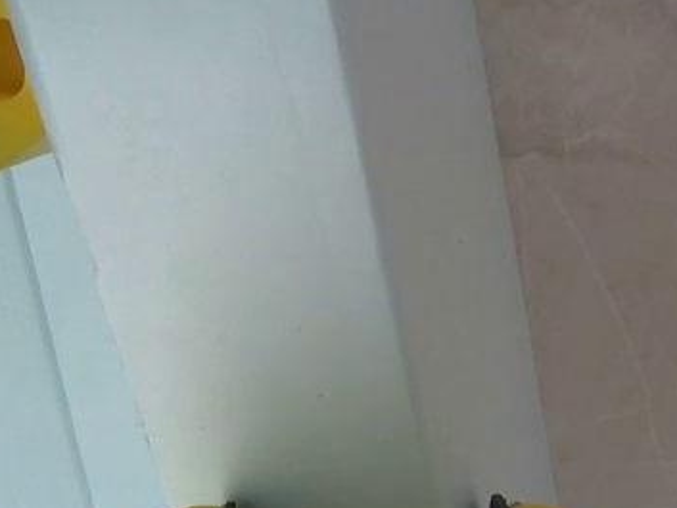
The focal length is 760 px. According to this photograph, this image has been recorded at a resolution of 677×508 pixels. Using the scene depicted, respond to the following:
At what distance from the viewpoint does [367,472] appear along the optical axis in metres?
0.080

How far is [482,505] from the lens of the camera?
9.6 cm

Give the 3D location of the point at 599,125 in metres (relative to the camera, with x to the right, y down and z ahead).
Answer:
(0.055, -0.027, 0.158)

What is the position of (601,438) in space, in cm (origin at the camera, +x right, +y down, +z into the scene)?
(6.0, 4.2, 17.0)

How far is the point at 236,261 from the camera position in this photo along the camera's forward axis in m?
0.081

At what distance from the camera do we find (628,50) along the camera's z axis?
154 mm

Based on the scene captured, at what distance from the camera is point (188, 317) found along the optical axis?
0.277 feet

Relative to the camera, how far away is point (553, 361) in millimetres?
171

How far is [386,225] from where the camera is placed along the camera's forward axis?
0.076 meters

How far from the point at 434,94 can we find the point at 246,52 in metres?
0.040

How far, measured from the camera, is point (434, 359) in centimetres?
8.5

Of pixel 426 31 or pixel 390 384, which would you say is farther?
pixel 426 31

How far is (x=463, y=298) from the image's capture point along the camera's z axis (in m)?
0.106

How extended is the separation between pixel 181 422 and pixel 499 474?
4.9 cm

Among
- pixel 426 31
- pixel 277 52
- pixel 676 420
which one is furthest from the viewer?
pixel 676 420

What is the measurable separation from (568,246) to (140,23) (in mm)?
114

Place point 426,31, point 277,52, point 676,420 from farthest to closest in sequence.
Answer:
point 676,420
point 426,31
point 277,52

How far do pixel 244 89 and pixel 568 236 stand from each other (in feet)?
0.354

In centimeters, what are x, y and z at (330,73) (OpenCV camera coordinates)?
(-0.1, -1.7, 7.3)

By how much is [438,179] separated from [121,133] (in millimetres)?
42

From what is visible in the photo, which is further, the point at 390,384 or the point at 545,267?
the point at 545,267

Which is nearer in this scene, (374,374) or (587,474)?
(374,374)

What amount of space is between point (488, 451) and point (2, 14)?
88 mm
